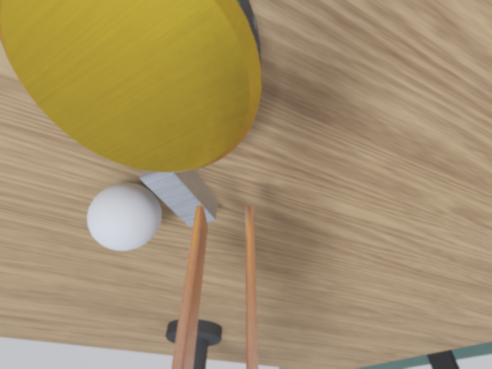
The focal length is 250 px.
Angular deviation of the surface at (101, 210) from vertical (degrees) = 26
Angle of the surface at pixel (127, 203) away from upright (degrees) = 12
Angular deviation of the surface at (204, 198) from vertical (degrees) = 0
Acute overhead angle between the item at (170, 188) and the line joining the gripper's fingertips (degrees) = 67
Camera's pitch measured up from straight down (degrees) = 47
